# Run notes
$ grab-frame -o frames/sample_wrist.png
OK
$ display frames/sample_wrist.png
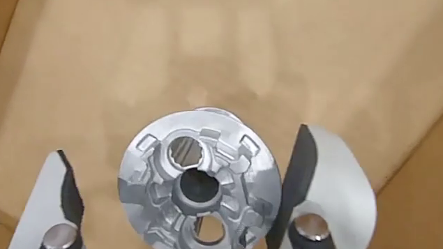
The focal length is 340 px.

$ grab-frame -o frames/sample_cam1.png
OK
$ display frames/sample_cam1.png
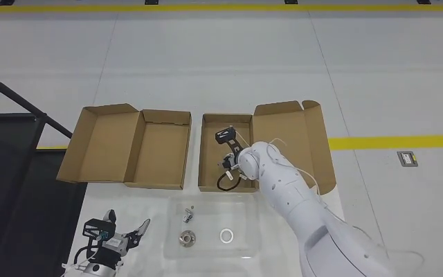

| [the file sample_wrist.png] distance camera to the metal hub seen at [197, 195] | 11.7 centimeters |
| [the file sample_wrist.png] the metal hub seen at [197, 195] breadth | 5.3 centimeters |
